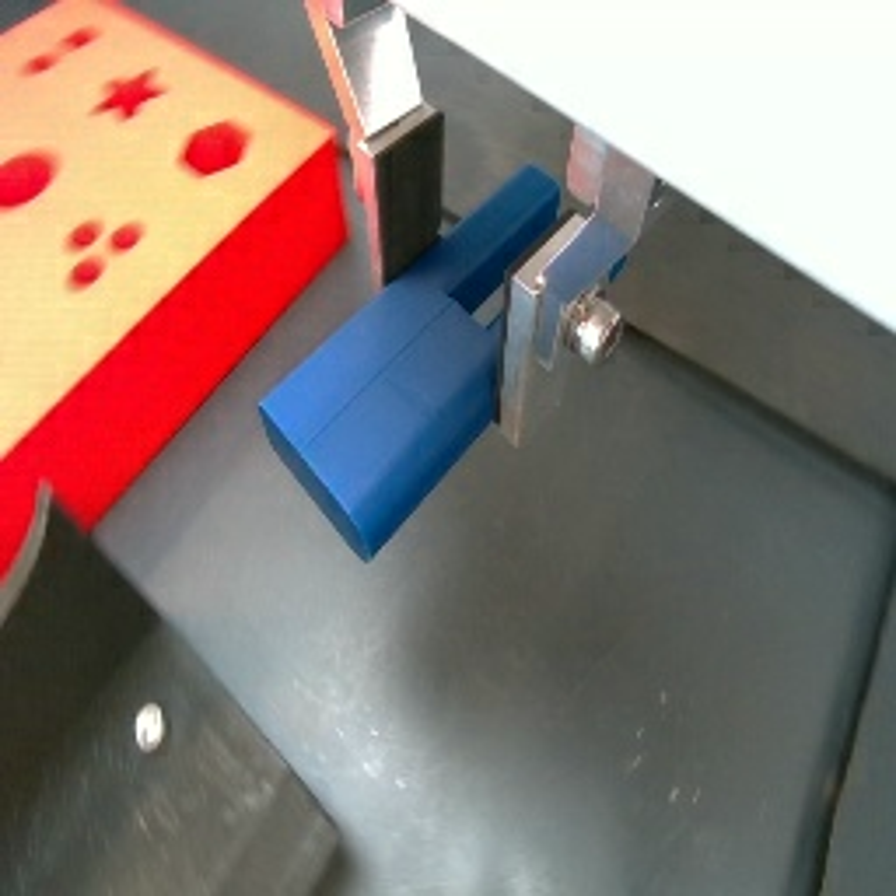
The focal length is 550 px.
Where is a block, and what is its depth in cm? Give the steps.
Location: (397, 397)
Edge pixels: (383, 296), (492, 405)
Span in the image = √((492 − 383)² + (405 − 296)²) = 154 px
True span ≈ 3.6 cm
Depth = focal length × true span / span in the image = 550 × 3.6 / 154 = 12.9 cm
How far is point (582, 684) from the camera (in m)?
0.20
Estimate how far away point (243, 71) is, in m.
0.37
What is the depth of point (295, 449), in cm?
12.1
